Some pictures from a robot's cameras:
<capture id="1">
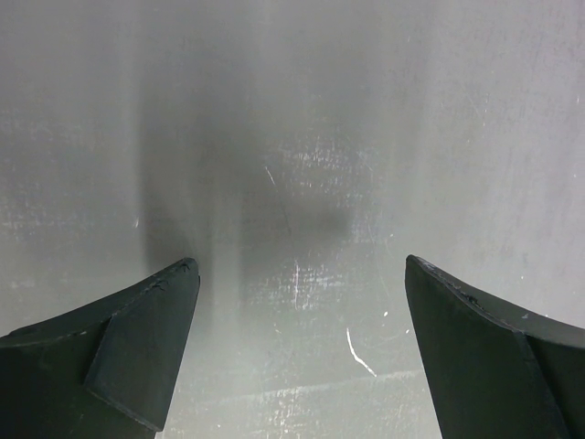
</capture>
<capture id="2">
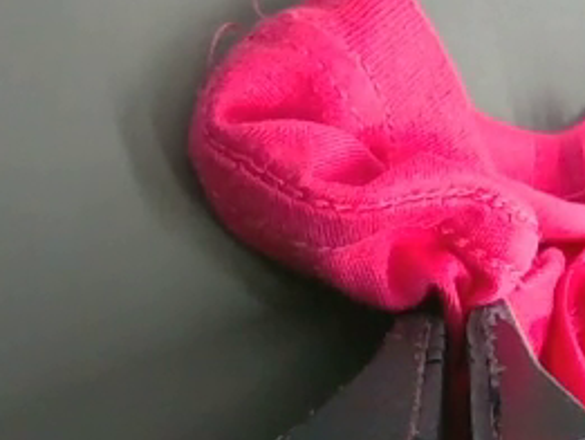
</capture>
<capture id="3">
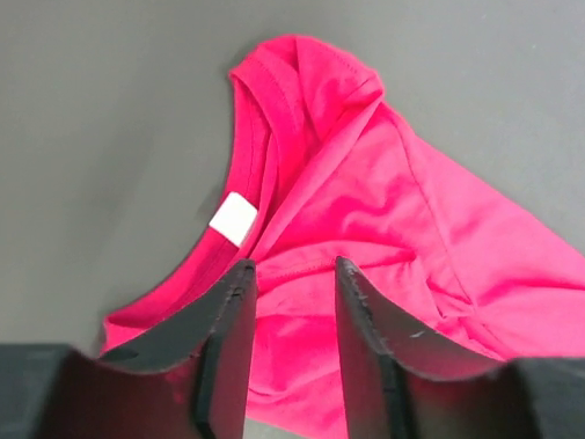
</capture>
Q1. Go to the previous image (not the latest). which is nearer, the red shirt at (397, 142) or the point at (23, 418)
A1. point at (23, 418)

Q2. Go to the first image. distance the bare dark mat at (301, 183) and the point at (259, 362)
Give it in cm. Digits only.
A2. 9.0

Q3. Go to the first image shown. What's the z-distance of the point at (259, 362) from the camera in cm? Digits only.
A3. 17.6

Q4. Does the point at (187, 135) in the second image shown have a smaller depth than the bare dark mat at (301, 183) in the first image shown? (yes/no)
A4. Yes.

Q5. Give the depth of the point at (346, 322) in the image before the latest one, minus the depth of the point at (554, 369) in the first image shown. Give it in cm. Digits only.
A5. 8.5

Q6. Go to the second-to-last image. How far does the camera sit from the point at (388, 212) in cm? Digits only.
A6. 12.3

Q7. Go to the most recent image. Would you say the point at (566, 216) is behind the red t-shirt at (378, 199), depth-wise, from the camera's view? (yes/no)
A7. Yes.

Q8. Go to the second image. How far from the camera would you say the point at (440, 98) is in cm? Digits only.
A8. 13.7

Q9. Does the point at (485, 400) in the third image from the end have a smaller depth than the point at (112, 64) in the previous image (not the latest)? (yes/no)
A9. Yes.

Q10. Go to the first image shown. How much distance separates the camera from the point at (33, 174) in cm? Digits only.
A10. 12.4

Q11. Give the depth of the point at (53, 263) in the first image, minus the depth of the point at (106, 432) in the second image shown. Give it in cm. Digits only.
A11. 2.3

